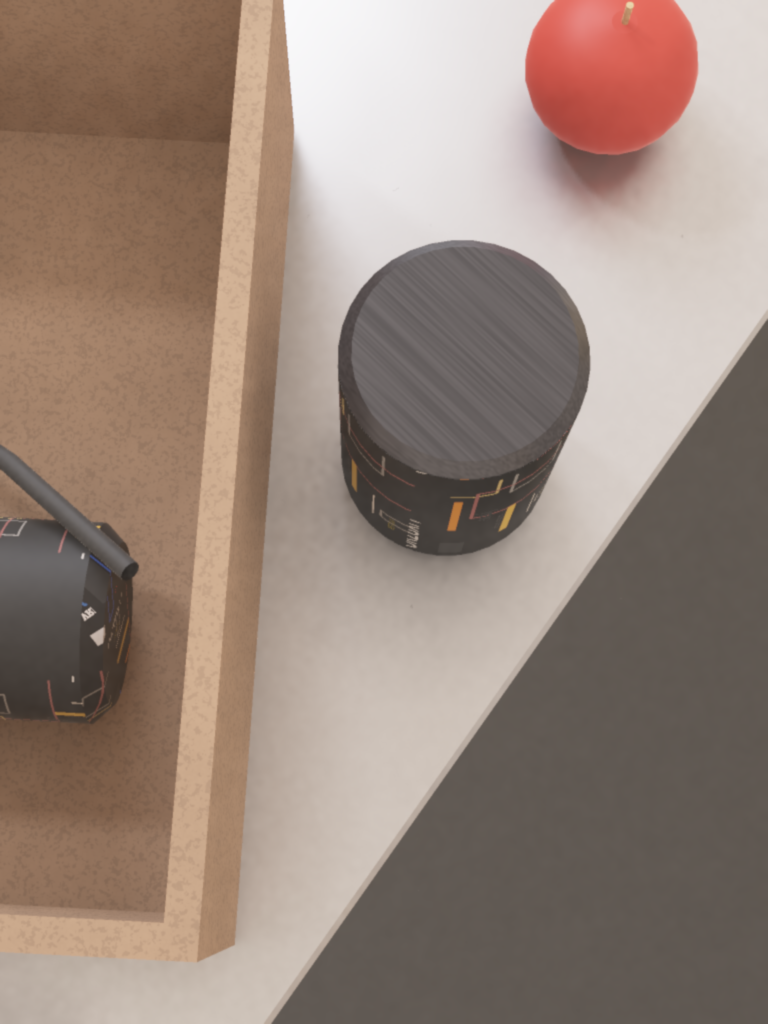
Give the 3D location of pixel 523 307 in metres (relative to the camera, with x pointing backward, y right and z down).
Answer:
(-0.435, 0.041, -0.060)

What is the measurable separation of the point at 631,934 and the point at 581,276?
0.895 metres

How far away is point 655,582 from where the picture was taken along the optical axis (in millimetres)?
1388

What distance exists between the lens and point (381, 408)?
0.426 m

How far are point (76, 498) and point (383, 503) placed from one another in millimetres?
118

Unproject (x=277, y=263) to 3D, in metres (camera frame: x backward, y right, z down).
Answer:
(-0.520, -0.037, -0.087)

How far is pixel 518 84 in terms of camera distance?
0.575 meters

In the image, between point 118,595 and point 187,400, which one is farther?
point 187,400

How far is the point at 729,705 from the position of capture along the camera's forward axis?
1.361 m

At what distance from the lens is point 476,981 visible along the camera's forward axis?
1.298 metres

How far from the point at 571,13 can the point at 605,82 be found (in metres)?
0.028

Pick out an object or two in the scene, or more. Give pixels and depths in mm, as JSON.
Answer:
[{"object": "can", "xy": [457, 393], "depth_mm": 428}]

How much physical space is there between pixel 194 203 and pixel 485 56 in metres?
0.128

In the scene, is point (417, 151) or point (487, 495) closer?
point (487, 495)

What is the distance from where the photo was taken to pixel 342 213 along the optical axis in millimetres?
560

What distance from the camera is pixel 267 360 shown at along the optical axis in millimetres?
499

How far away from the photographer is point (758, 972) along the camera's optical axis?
130.4 cm
